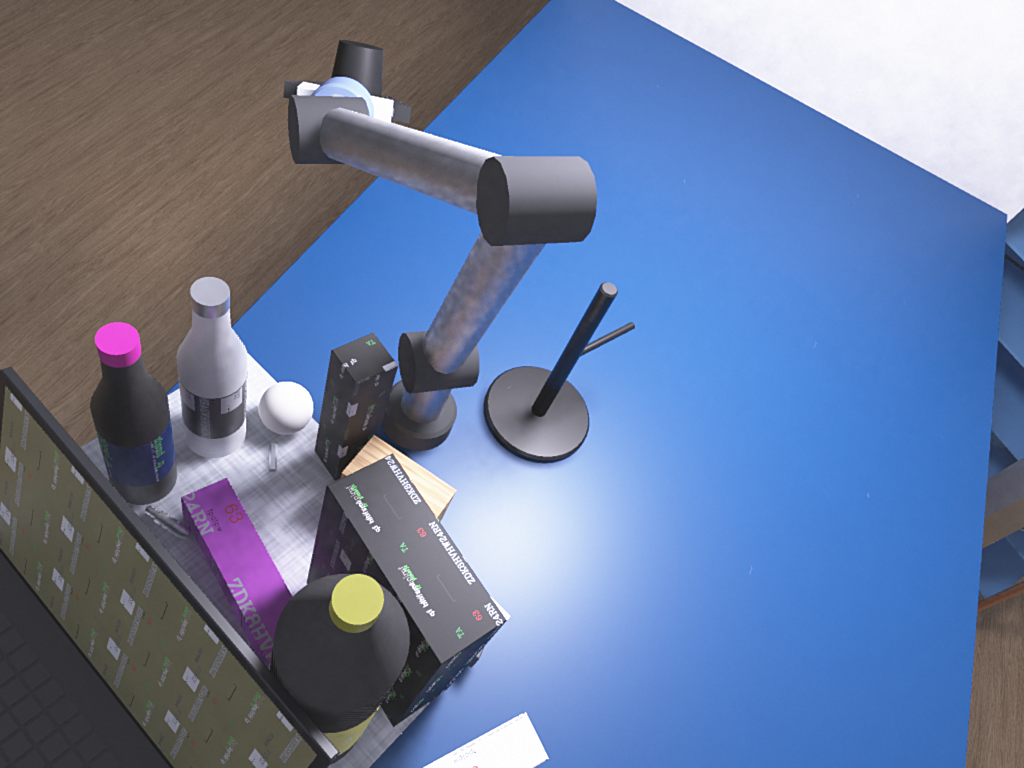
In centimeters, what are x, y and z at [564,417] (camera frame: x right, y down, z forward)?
(6.2, 4.0, 95.8)

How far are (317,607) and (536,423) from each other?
0.477 meters

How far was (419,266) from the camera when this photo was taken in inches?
41.05

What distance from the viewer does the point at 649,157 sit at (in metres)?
1.306

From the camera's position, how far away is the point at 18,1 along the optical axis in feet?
7.585

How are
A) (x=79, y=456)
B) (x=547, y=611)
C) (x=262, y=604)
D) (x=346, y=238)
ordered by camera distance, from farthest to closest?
1. (x=346, y=238)
2. (x=547, y=611)
3. (x=262, y=604)
4. (x=79, y=456)

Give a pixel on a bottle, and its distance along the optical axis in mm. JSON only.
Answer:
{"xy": [212, 374], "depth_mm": 706}

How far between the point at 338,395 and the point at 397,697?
0.267 m

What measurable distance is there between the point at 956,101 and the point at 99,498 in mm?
1485

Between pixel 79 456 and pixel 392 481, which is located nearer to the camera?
pixel 79 456

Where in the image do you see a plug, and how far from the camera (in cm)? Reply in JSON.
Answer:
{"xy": [168, 522], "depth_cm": 76.2}

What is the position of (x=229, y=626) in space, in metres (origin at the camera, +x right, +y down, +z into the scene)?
(-0.184, 0.158, 0.527)

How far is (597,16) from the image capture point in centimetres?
149.9

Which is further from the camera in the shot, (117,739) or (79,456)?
(117,739)

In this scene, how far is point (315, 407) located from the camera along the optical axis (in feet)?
2.916

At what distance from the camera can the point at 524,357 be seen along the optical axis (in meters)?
1.009

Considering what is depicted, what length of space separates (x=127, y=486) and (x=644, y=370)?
0.619 meters

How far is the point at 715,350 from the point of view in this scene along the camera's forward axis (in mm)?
1108

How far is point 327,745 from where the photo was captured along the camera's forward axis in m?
0.504
